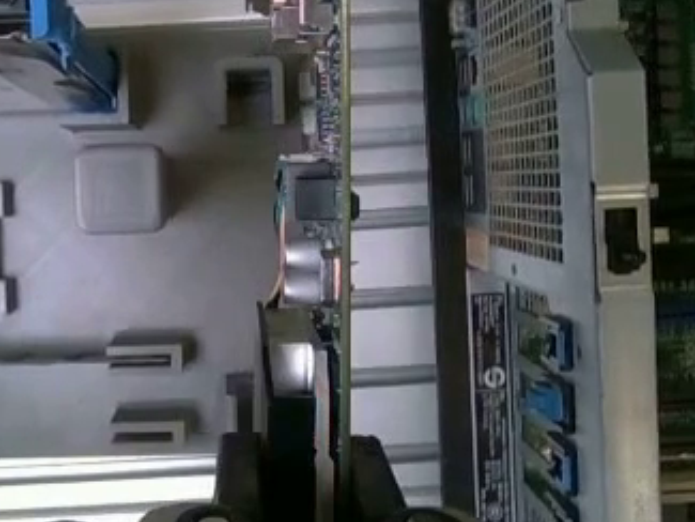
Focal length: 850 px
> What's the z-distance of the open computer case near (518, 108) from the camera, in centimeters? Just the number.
31.9
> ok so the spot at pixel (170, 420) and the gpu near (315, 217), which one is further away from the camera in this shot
spot at pixel (170, 420)
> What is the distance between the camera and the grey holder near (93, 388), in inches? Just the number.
15.9
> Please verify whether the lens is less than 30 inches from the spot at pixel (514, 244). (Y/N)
Y
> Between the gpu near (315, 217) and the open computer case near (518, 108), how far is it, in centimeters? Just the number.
17.4
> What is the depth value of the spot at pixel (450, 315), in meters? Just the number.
0.412
